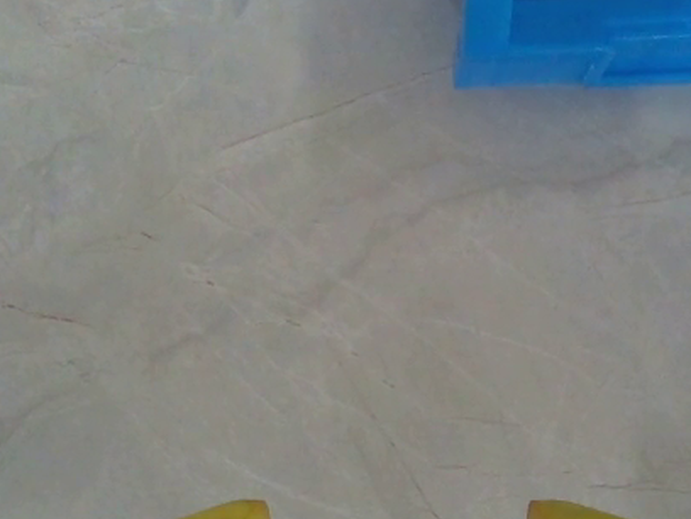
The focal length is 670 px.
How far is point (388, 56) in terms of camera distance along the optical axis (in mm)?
235

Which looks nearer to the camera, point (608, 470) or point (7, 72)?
point (608, 470)

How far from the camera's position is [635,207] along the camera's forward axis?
0.23m

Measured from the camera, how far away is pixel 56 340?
23.9 cm

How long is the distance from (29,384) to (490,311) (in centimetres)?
16.4

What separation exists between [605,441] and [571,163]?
0.10 meters

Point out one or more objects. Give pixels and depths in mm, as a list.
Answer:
- blue tray (656, 46): 181 mm
- bare table (199, 248): 237 mm

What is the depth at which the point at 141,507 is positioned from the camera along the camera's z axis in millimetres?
234

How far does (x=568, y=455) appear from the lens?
0.22m

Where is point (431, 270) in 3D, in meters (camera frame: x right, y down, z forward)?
(0.030, 0.004, 0.230)

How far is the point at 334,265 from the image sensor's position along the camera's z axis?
0.763 feet

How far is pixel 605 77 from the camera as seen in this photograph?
0.20m

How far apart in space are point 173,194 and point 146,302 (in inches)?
1.54

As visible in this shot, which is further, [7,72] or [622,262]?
[7,72]

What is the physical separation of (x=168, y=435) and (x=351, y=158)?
0.379 feet

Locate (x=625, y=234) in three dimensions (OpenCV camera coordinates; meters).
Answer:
(0.097, -0.009, 0.224)

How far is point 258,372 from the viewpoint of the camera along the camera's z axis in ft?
0.76
